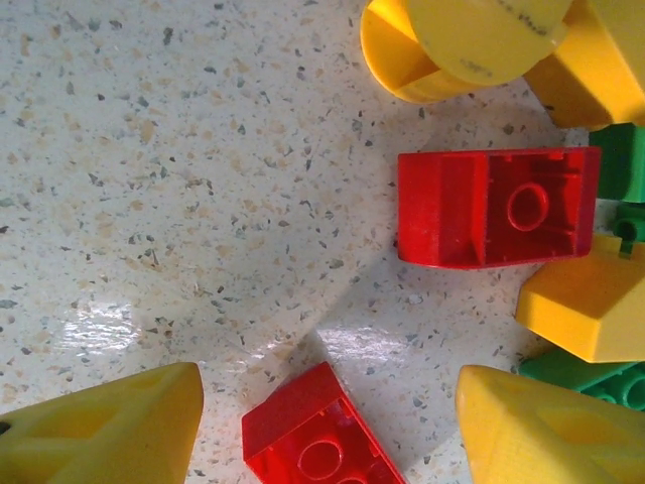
Compute the depth of the upside-down red brick at (313, 435) in camera coordinates. [mm] A rough figure will do. Format: JSON
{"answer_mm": 114}
distance from camera to point (183, 79)? [mm] A rough figure will do. Format: JSON
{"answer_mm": 102}
State how much farther from the camera point (455, 305) is than point (134, 72). [mm] A rough figure will do. Format: JSON
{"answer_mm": 34}
Based on this photo, what's the distance between point (291, 271) and point (489, 171)? [mm] A rough figure will do. Format: JSON
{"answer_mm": 62}
Report the depth value at point (291, 271). [mm] A rough figure will do. Format: JSON
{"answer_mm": 119}
Taking depth into account, what's the distance between the upside-down red brick at (313, 435) and point (455, 305)? [mm] A rough figure will do. Format: JSON
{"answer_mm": 62}
Please tell me the depth of point (334, 33) as seen from the camera. [mm] A rough figure will do. Format: JSON
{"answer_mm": 108}
Tell me the distance from the viewpoint to point (489, 171). [mm] A rough figure will do. Format: JSON
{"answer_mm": 104}
